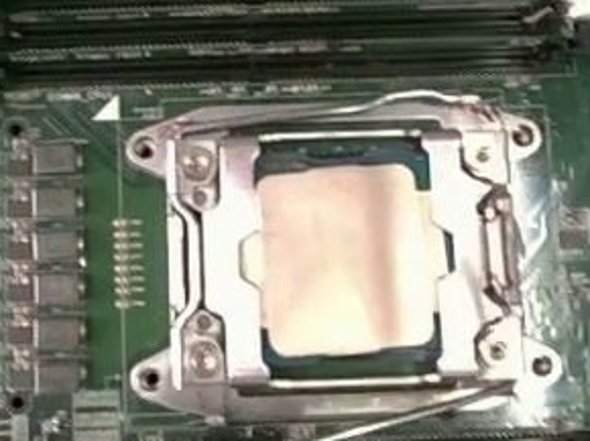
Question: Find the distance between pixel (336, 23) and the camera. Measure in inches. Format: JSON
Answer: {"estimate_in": 7.9}

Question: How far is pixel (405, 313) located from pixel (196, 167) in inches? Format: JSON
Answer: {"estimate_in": 2.3}

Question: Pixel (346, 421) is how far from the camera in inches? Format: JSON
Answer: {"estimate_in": 7.8}

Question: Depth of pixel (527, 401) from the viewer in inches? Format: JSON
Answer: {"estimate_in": 8.0}

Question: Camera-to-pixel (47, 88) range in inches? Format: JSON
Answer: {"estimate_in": 7.6}

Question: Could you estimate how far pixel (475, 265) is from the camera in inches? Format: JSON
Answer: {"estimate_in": 7.8}

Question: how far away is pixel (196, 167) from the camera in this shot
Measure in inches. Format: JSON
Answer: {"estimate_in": 7.6}

